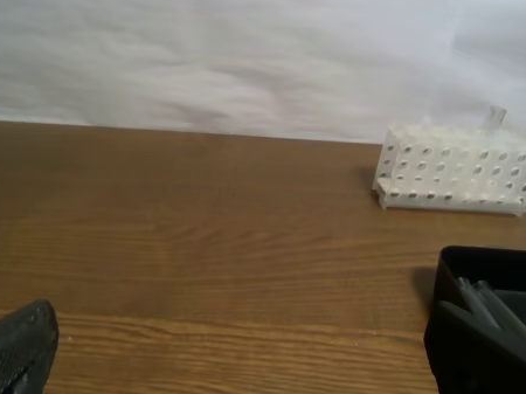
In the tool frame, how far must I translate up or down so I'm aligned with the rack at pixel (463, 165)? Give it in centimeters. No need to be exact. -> down by 10 cm
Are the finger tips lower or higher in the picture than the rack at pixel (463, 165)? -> lower
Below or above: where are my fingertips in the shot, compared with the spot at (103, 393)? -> above
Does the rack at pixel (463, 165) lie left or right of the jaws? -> right
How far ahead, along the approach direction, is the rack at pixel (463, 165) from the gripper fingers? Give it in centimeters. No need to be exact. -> 34 cm
